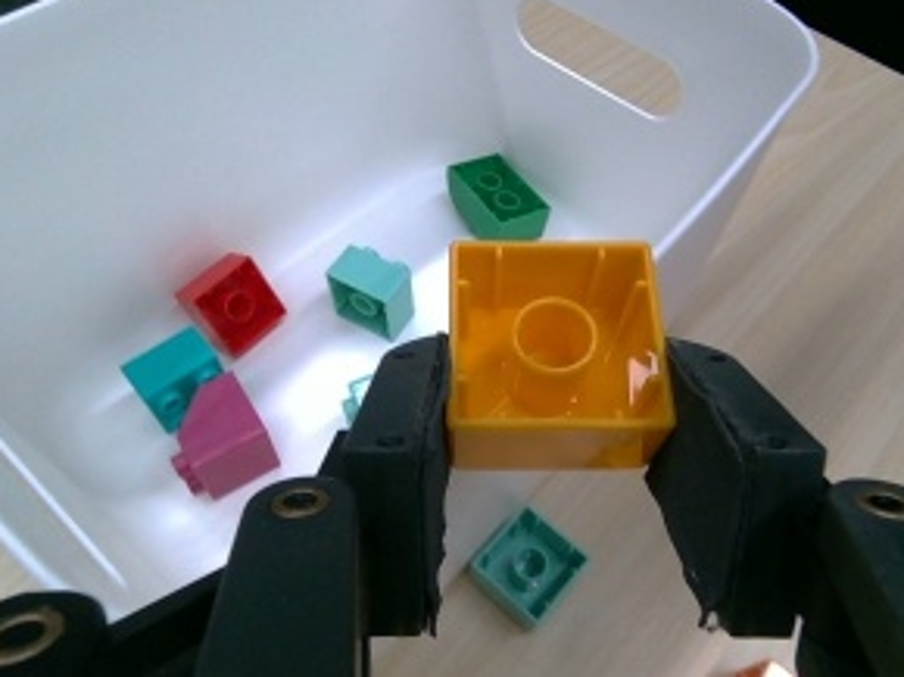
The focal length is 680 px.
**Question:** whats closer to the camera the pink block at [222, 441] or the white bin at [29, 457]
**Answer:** The white bin

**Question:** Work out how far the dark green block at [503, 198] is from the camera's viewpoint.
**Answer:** Approximately 334 millimetres

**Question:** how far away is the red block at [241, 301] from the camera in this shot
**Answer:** Approximately 290 millimetres

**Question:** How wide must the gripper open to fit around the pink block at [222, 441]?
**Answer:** Approximately 33 millimetres

